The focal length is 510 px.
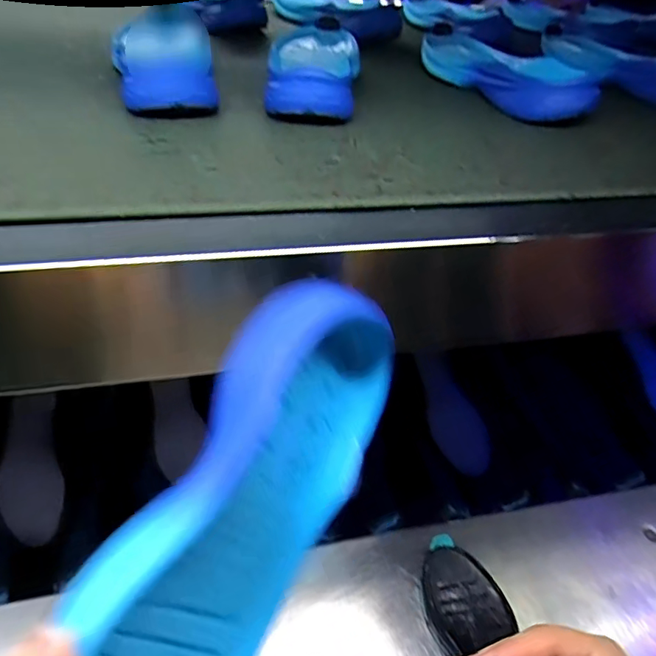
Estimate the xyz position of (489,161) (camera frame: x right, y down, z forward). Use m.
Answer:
(0.134, -0.137, 0.421)

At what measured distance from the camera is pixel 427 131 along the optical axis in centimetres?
46.8

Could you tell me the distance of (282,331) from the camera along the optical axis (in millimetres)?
242

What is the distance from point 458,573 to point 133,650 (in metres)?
0.439

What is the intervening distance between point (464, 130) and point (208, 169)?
248 mm

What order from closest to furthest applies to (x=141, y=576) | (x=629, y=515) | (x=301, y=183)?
(x=141, y=576) < (x=301, y=183) < (x=629, y=515)

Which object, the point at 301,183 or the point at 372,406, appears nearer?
the point at 372,406

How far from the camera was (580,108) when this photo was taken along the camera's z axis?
18.91 inches

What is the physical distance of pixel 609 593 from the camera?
0.592 meters

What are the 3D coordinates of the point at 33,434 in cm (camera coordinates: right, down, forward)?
(-37.4, 13.5, 64.7)

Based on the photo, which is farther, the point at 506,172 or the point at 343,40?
the point at 343,40

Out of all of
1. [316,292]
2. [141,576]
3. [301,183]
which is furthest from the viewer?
[301,183]

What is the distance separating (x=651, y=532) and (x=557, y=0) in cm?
124.4

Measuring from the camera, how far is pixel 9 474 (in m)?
0.624

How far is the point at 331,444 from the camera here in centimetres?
27.4

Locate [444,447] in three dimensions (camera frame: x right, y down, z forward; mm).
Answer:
(182, 188, 800)

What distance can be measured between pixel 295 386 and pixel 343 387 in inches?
1.42

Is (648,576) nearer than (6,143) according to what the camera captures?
No

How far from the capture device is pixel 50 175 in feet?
1.123

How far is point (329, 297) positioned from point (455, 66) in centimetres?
43.1

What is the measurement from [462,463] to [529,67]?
54.2cm

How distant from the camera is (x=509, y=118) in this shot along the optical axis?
0.516 metres

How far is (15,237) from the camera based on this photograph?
30.1 cm
